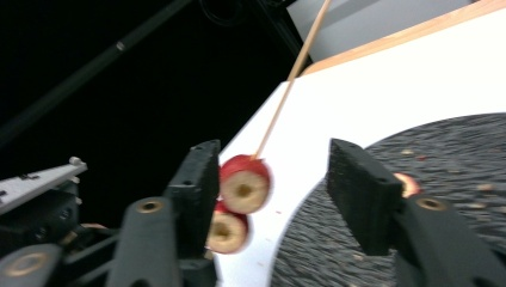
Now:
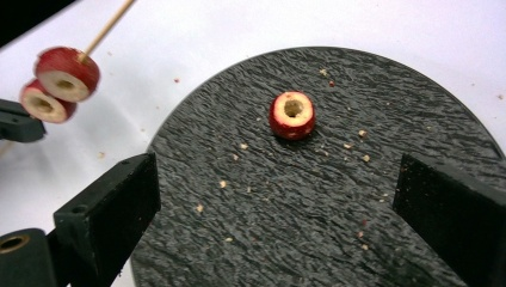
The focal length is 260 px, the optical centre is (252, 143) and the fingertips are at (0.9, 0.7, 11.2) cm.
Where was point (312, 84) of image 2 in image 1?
[401, 166]
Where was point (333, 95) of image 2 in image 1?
[427, 166]
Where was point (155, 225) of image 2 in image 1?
out of view
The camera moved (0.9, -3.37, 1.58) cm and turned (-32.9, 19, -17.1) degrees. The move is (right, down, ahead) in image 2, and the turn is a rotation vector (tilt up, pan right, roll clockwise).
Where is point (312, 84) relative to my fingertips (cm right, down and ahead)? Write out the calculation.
Match in image 1: (401, 166)
Lens distortion: small
With the camera's turn undone = (401, 166) rotated by (32.9, -19, 17.1) degrees = (317, 45)
Shift in y = 45 - 84 = -39 px
Pixels from centre = 45 - 143 = -98 px
Depth = (focal length * move down - pixels from centre * move ahead) / shift = (260 * (-3.37) - (-98) * 1.58) / (-39) = (-876.2 - (-154.84)) / (-39) = -721.36 / (-39) = 18.5 cm
Right of the camera = (x - centre x) * depth / focal length = (312 - 252) * 18.5 / 260 = 4.3 cm
Down from the camera = (y - centre y) * depth / focal length = (84 - 143) * 18.5 / 260 = -4.2 cm
Offset = (right, down, depth) - fingertips = (4.3, -4.2, 18.5) - (0.9, 0.7, 11.2) = (3.4, -4.9, 7.3) cm
Between the fingers? no
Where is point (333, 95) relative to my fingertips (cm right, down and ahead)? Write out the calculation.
Match in image 1: (427, 166)
Lens distortion: small
With the camera's turn undone = (427, 166) rotated by (32.9, -19, 17.1) degrees = (337, 53)
Shift in y = 53 - 95 = -42 px
Pixels from centre = 53 - 143 = -90 px
Depth = (focal length * move down - pixels from centre * move ahead) / shift = (260 * (-3.37) - (-90) * 1.58) / (-42) = (-876.2 - (-142.2)) / (-42) = -734 / (-42) = 17.5 cm
Right of the camera = (x - centre x) * depth / focal length = (333 - 252) * 17.5 / 260 = 5.5 cm
Down from the camera = (y - centre y) * depth / focal length = (95 - 143) * 17.5 / 260 = -3.2 cm
Offset = (right, down, depth) - fingertips = (5.5, -3.2, 17.5) - (0.9, 0.7, 11.2) = (4.6, -3.9, 6.3) cm
Between the fingers? no
